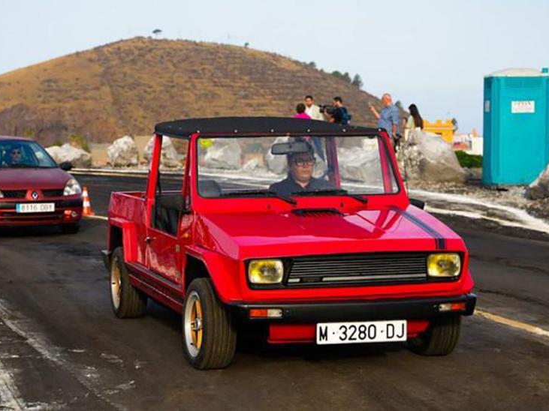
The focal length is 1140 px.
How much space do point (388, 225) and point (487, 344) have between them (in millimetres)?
1394

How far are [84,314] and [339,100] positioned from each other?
16064 mm

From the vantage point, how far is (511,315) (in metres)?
9.83

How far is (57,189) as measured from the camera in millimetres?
17102

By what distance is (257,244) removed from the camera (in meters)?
7.18

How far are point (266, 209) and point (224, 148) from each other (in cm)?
64

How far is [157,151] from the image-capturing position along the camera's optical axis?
9.20m

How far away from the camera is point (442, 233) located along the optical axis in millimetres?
7603

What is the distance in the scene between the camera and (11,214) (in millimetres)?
16794

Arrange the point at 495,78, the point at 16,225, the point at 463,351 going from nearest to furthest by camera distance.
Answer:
1. the point at 463,351
2. the point at 16,225
3. the point at 495,78

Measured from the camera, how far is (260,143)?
29.1ft

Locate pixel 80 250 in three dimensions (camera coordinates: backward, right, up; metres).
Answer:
(-15.31, -2.61, -0.61)

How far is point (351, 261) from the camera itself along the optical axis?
7244 millimetres

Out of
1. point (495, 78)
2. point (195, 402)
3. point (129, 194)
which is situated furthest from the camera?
point (495, 78)

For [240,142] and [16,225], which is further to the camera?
[16,225]

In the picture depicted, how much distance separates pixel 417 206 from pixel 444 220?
432 inches

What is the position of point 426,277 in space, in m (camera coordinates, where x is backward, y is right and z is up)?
(-7.40, 0.98, -0.47)

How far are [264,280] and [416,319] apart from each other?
1025mm

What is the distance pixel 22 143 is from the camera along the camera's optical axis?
18.3 meters

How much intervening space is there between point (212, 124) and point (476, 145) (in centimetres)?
5172

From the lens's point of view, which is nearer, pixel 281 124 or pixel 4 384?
pixel 4 384

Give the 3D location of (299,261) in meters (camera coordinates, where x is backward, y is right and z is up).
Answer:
(-7.18, 0.16, -0.35)

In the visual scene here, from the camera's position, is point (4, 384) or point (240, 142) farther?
point (240, 142)
